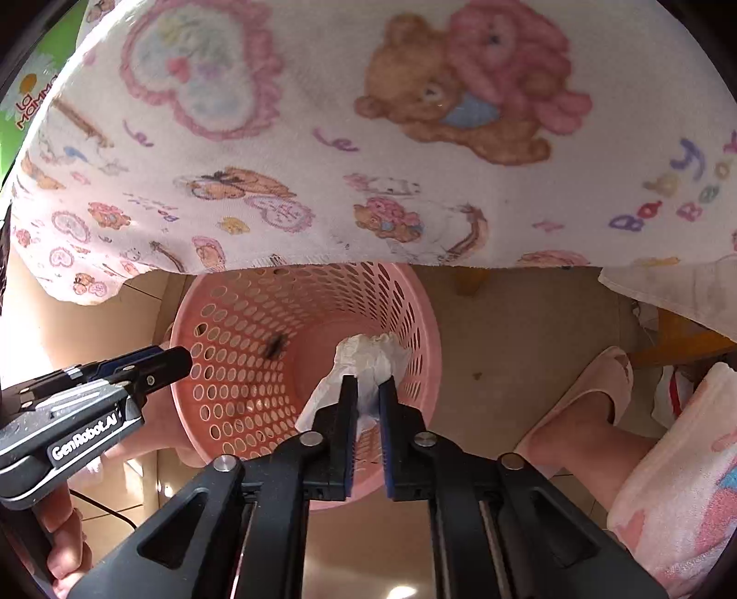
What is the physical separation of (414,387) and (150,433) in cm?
38.9

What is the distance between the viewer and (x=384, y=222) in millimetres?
87

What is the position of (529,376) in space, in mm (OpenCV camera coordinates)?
(242, 99, 369)

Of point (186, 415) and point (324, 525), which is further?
point (324, 525)

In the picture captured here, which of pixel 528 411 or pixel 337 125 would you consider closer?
pixel 337 125

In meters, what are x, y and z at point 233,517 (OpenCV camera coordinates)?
(-0.033, 0.050, 0.049)

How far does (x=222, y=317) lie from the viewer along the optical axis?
0.908 feet

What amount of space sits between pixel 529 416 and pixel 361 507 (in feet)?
0.955

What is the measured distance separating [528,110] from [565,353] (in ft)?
1.493

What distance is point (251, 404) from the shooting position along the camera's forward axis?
1.000 feet

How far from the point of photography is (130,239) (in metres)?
0.119

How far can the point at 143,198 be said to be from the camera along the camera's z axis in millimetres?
79

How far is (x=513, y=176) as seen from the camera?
0.043 metres

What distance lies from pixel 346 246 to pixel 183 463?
0.573 m

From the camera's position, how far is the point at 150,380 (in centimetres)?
10.6

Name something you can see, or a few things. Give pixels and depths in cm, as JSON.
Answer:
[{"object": "crumpled white tissue", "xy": [368, 356], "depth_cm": 12.6}]

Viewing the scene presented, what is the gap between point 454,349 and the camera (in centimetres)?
39.7

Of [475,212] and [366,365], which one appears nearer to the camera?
[475,212]
